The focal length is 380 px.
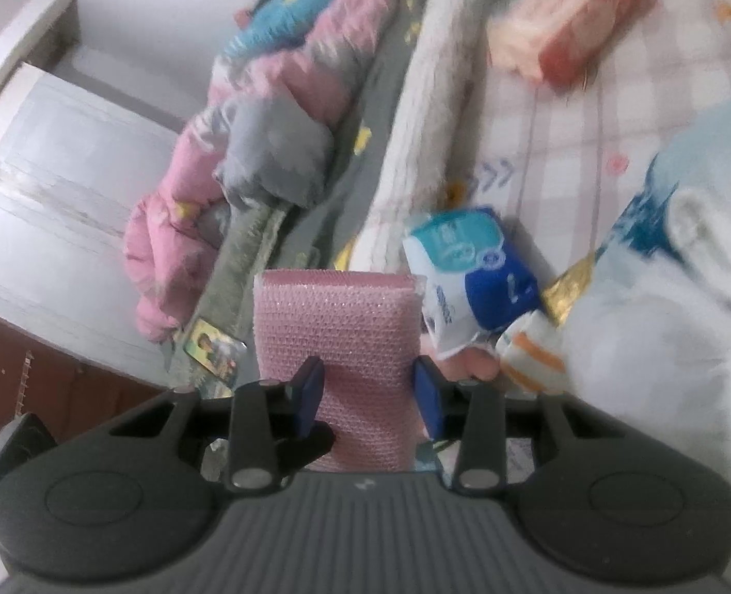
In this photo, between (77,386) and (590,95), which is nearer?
(590,95)

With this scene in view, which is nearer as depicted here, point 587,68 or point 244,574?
point 244,574

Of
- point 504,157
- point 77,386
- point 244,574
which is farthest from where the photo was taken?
point 77,386

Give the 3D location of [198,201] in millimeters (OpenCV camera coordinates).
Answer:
(-542, -307, 1140)

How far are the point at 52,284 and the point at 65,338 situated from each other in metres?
0.43

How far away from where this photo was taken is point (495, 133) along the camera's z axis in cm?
40.6

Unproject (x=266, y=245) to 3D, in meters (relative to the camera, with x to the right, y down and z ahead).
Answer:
(-0.188, -0.096, 0.710)

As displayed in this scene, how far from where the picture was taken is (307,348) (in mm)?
134

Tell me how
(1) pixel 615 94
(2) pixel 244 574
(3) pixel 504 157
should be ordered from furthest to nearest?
(3) pixel 504 157 → (1) pixel 615 94 → (2) pixel 244 574

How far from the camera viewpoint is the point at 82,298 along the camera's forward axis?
7.906ft

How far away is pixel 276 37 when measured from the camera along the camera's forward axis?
1.06 metres

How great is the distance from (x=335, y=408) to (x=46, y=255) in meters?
3.25

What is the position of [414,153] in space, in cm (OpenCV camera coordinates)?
(5.6, -16.2, 41.3)

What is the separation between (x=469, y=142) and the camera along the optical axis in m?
0.44

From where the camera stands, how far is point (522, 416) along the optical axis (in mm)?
83

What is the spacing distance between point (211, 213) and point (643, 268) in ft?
4.01

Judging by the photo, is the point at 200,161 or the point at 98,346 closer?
the point at 200,161

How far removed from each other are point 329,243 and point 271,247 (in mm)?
219

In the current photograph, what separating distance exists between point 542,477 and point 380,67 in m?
0.83

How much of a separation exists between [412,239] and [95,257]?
3053 mm

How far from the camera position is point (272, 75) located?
2.204ft

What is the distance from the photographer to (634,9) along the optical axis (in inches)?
10.56

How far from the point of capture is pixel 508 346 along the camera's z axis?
0.20m
